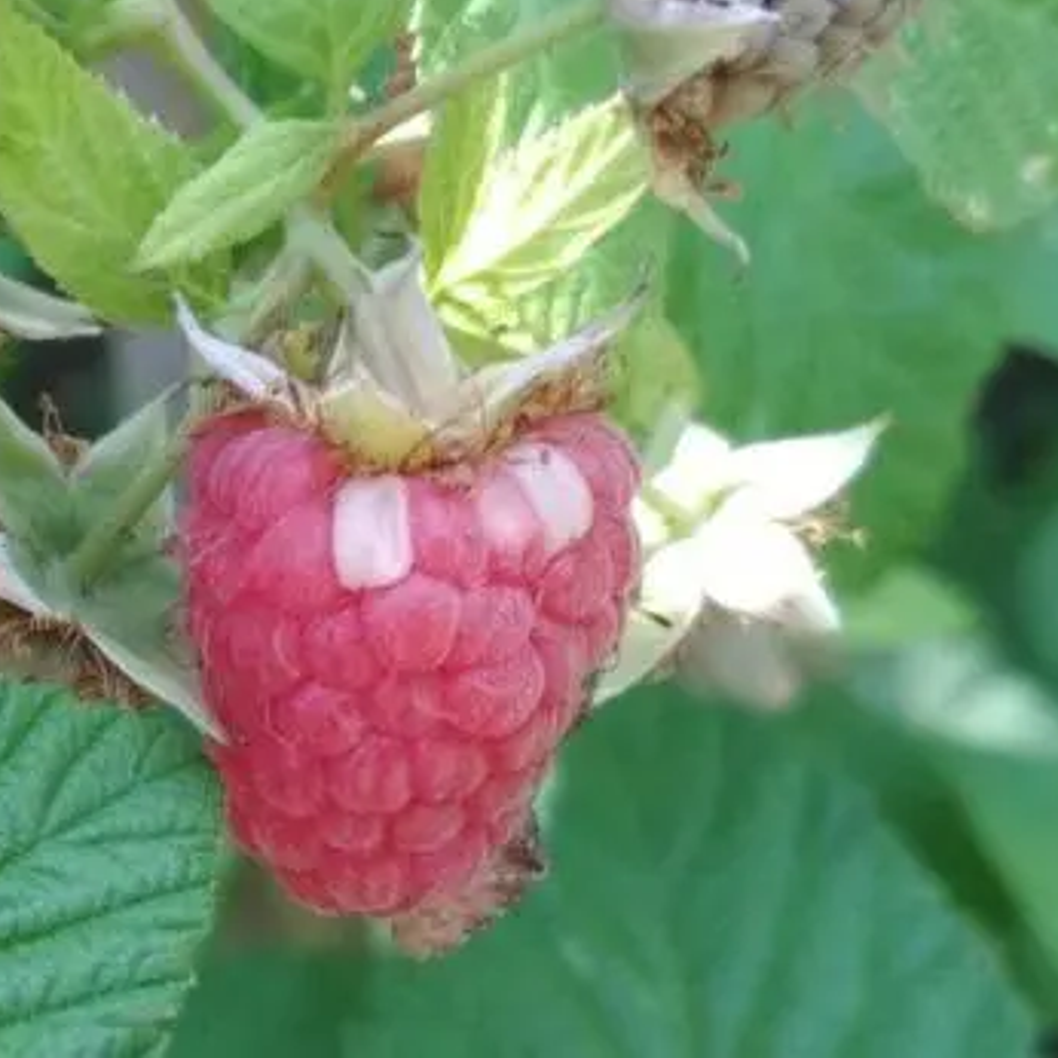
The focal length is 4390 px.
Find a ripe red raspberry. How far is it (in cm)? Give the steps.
Pixel: (402, 603)
Endpoints: (377, 915), (420, 261)
Apparent span = sqrt((420 - 377)^2 + (915 - 261)^2) = 655 px
Real span: about 2.7 cm
Depth = focal length * real span / apparent span = 4390 * 2.7 / 655 = 18.1 cm
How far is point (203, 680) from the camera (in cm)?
18.7
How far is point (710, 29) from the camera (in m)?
0.18
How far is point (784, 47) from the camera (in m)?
0.19
